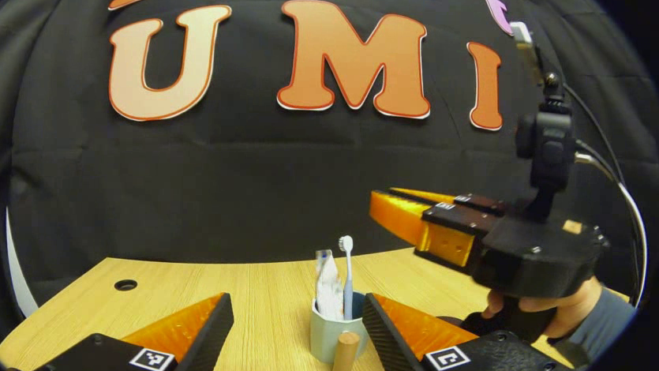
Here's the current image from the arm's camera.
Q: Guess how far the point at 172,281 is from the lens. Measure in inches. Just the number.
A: 17.7
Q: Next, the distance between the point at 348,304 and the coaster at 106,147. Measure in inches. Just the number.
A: No coaster in view.
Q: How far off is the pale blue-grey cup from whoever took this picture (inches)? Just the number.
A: 10.8
